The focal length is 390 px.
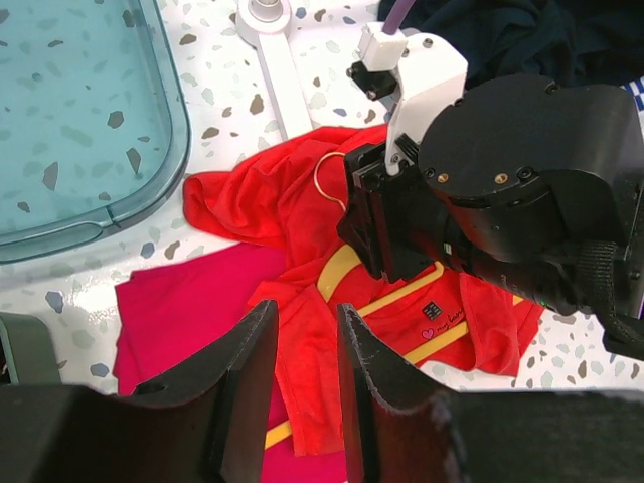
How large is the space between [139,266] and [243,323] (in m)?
0.297

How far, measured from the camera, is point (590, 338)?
1.501ft

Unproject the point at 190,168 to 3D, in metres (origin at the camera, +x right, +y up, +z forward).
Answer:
(-0.138, 0.076, 0.393)

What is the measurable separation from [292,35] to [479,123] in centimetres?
36.5

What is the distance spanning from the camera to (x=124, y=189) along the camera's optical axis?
377 mm

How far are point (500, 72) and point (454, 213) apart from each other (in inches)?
12.89

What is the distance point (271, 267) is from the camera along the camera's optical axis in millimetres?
381

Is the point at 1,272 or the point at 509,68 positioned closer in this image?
the point at 1,272

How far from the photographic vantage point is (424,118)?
0.224 metres

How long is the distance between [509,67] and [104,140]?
0.413 m

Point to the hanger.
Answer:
(340, 272)

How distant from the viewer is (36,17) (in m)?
0.385

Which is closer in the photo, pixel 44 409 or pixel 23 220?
pixel 44 409

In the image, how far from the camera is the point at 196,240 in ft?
1.257

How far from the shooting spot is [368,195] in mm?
248

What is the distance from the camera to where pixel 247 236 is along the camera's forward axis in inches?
15.00

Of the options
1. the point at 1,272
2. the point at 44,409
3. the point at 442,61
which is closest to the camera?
the point at 44,409

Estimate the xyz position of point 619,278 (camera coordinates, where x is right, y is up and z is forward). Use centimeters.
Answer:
(10.9, -1.3, 14.5)
